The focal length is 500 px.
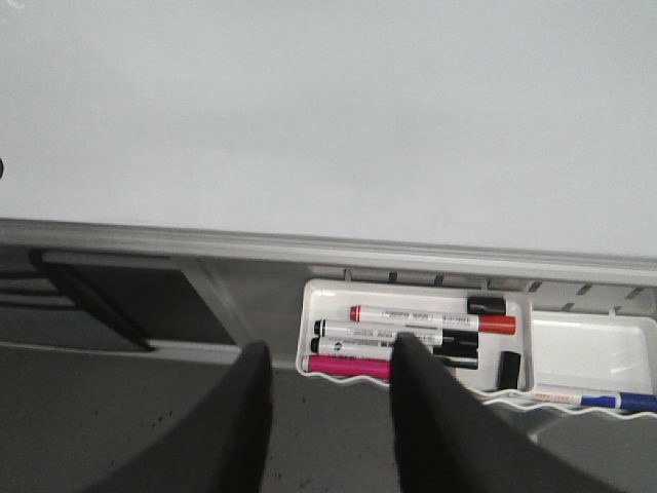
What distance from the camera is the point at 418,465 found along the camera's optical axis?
0.295ft

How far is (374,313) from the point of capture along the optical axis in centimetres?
44.7

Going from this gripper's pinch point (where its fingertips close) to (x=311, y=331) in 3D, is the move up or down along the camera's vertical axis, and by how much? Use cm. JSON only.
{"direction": "down", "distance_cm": 5.3}

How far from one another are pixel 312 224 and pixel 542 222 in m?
0.135

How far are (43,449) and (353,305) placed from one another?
98.7cm

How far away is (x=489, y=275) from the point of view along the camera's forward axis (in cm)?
30.9

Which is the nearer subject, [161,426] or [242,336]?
[242,336]

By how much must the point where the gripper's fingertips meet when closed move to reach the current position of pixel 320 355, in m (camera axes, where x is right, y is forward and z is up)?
(-0.011, 0.317, -0.072)

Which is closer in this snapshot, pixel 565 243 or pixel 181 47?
pixel 181 47

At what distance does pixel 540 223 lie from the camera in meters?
0.291

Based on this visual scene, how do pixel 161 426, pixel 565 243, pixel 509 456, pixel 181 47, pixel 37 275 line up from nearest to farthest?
pixel 509 456 < pixel 181 47 < pixel 565 243 < pixel 37 275 < pixel 161 426

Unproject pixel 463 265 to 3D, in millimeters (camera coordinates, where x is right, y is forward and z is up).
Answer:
(80, 308, -18)

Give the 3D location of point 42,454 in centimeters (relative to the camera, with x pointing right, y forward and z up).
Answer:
(-62.2, 108.7, -46.9)

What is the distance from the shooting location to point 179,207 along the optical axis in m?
0.320

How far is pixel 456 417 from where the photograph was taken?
0.260ft

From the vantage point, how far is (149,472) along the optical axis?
0.065 m

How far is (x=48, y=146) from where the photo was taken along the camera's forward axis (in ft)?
1.022

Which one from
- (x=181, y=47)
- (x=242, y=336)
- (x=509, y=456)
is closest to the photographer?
(x=509, y=456)

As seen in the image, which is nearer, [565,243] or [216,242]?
[565,243]

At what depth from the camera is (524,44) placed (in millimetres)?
245

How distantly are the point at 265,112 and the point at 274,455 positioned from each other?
0.930 metres

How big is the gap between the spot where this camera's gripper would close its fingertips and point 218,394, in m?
0.037

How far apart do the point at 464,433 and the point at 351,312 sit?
14.90 inches

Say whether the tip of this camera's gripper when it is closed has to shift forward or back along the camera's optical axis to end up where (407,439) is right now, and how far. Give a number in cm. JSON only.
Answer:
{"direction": "back", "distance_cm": 1.9}

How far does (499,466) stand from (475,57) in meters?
0.226

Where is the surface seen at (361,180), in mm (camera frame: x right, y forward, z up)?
(17, 293, 32)
